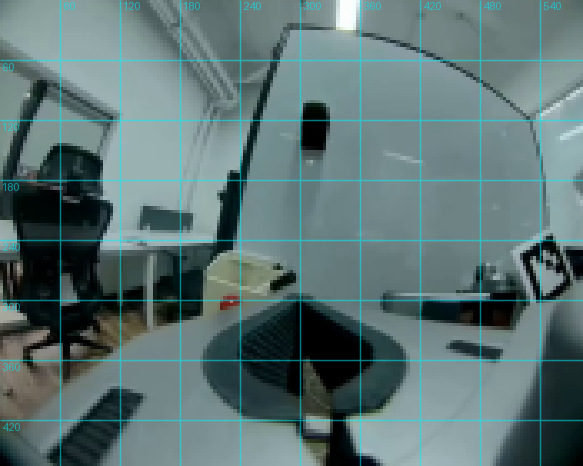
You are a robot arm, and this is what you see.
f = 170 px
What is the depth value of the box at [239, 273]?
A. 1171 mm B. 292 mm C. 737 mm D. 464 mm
B.
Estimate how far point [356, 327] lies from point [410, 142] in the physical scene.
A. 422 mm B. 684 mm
A.
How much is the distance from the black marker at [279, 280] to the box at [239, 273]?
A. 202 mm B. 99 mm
B.
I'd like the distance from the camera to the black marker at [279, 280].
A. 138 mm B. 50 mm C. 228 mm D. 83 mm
C.
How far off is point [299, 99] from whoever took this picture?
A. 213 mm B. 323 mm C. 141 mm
B.
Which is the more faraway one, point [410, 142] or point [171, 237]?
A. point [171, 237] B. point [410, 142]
A.
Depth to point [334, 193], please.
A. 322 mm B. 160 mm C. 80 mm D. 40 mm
A.
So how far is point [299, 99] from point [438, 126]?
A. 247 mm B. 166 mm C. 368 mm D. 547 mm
C.
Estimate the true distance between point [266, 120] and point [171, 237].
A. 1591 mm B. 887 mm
A.
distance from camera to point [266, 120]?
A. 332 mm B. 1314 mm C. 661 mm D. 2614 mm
A.
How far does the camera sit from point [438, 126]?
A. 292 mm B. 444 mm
A.
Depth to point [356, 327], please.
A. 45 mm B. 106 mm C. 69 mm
C.
